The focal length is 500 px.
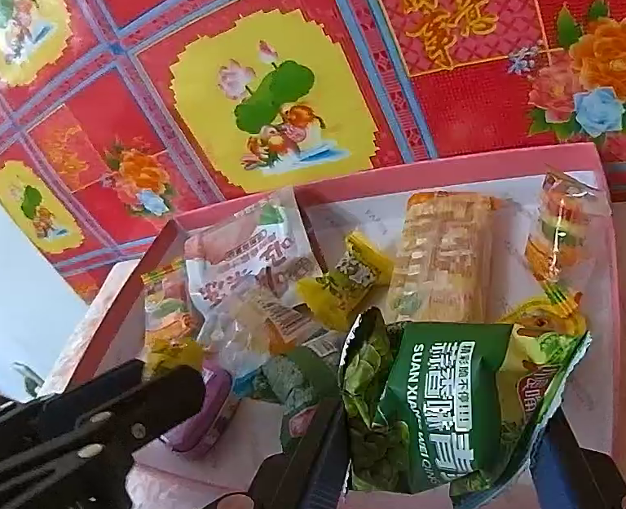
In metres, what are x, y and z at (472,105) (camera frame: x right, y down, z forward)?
(0.070, -0.069, 0.213)

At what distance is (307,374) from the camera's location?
170 millimetres

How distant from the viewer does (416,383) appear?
10.1cm

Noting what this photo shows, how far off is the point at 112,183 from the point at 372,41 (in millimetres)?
227

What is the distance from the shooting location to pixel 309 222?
0.952ft

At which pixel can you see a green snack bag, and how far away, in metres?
(448, 407), 0.096 metres

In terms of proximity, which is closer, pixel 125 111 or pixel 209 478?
pixel 209 478

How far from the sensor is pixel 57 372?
34.3 centimetres

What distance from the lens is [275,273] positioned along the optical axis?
0.247 metres

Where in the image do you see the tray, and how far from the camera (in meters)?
(590, 386), 0.150 meters

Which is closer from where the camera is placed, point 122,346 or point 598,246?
point 598,246

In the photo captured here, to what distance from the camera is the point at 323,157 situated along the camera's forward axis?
0.885ft

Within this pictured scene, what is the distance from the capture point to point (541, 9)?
6.63 inches

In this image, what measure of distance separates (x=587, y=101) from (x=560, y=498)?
0.579 ft

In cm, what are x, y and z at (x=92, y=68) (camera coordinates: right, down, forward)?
(-14.3, -11.3, 27.6)

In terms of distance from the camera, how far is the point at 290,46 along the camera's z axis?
8.92 inches

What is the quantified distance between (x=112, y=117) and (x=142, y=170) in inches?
1.68

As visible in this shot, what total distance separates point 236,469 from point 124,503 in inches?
3.92

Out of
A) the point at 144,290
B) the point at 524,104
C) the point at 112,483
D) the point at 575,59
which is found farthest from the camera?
the point at 144,290
